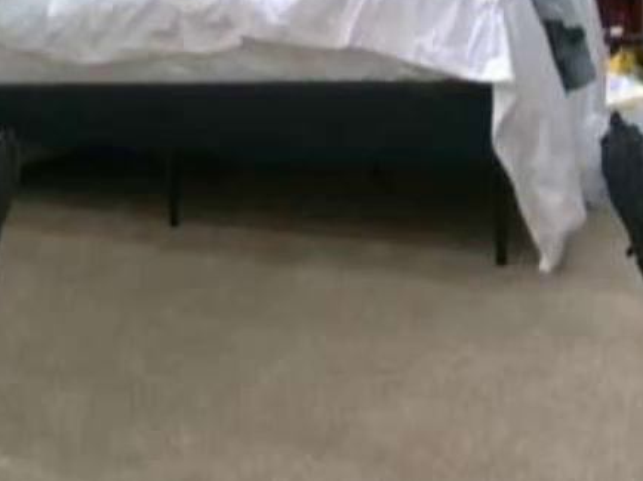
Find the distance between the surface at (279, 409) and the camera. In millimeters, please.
Approx. 1217 mm
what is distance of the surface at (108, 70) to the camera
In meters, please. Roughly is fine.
Approx. 2.16 m
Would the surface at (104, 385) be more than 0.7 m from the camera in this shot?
Yes
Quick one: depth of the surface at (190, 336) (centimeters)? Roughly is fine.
Approx. 147 cm
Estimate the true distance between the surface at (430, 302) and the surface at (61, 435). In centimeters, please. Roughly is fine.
Approx. 77 cm
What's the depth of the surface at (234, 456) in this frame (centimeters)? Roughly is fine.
Approx. 110 cm
